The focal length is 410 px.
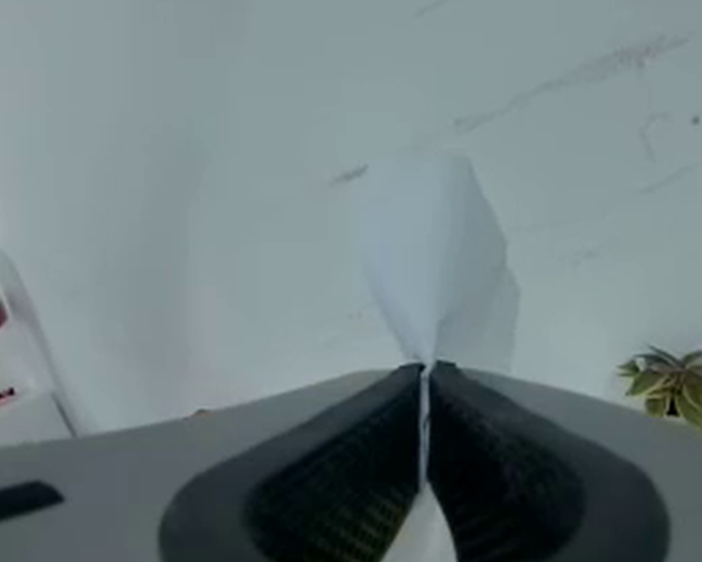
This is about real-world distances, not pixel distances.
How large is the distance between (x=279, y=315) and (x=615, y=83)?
1.409ft

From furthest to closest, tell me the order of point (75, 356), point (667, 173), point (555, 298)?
1. point (75, 356)
2. point (555, 298)
3. point (667, 173)

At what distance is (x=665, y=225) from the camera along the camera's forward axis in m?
0.26

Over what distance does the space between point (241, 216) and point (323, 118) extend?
0.17 metres

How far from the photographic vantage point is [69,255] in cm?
79.4

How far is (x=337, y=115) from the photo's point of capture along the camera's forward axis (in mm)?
371

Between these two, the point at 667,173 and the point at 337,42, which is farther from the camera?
the point at 337,42

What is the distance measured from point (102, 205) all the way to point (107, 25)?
288 millimetres

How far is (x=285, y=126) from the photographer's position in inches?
16.02

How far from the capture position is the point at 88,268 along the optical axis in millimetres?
758

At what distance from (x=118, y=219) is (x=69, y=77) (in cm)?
27.1

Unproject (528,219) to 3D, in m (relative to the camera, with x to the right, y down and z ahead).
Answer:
(0.145, -0.046, 0.317)

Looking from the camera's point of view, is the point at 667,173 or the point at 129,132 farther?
the point at 129,132

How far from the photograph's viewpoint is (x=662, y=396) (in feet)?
0.84

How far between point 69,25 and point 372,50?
2.021 feet

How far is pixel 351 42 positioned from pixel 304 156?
12.5cm

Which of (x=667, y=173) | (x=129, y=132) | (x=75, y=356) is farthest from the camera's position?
(x=75, y=356)

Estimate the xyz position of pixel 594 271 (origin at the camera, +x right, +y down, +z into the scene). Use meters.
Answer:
(0.197, 0.001, 0.305)

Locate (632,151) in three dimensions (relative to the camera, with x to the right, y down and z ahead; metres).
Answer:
(0.211, -0.088, 0.253)

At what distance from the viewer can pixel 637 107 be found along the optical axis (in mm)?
237

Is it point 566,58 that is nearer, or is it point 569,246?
point 566,58

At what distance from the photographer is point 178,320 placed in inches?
25.00

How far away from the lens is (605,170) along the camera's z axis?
0.883 ft
